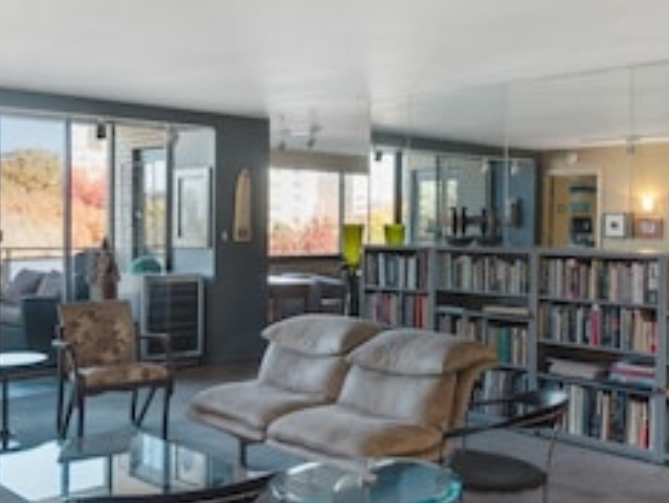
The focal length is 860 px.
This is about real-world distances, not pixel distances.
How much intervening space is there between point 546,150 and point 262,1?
8.57ft

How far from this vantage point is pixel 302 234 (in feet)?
35.8

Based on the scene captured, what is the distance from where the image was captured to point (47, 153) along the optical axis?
25.9 ft

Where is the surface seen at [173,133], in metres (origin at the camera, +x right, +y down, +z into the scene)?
(-1.53, -1.17, 8.68)

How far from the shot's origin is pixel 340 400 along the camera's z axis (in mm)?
4798

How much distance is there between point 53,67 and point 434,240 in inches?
119

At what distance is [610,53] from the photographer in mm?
5128

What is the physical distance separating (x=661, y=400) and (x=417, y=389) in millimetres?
1684

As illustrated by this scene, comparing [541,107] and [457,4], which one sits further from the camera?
[541,107]

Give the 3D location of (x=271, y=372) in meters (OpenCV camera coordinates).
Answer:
(-0.35, 0.73, 5.37)

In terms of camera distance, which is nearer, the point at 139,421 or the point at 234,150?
the point at 139,421

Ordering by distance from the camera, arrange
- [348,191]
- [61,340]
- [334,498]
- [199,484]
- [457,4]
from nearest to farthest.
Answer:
[334,498] → [199,484] → [457,4] → [61,340] → [348,191]

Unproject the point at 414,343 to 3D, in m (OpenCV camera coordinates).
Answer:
(0.45, 0.48, 4.54)

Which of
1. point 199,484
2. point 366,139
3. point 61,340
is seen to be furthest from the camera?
point 366,139

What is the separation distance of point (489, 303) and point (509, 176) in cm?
96

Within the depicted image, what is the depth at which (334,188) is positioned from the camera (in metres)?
10.8

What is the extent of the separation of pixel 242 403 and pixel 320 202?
614 cm

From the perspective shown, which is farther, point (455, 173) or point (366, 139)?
point (366, 139)

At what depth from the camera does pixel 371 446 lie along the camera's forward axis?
3989 mm

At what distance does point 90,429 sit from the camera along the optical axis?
5922 mm

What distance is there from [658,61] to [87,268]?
17.6 feet

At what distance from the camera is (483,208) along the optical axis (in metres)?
6.34

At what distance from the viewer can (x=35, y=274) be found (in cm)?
815
